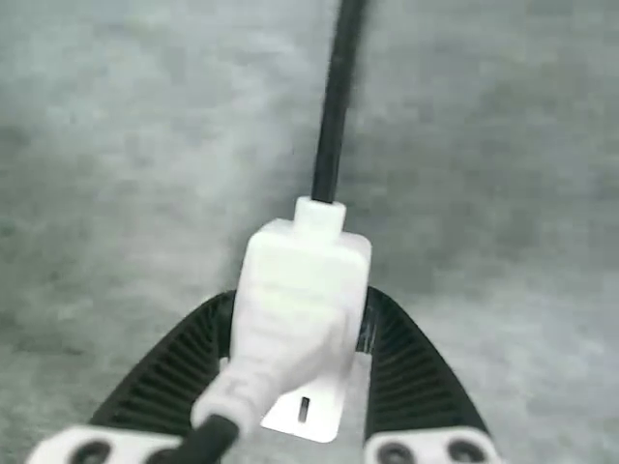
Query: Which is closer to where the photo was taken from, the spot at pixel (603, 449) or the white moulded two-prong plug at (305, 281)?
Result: The white moulded two-prong plug at (305, 281)
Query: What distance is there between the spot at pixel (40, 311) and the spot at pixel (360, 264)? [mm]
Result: 102 mm
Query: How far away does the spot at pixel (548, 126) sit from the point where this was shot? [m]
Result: 0.106 m
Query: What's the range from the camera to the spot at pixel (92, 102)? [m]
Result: 0.108 m
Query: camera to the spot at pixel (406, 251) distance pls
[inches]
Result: 4.8 in
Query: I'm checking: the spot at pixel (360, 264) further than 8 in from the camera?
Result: No
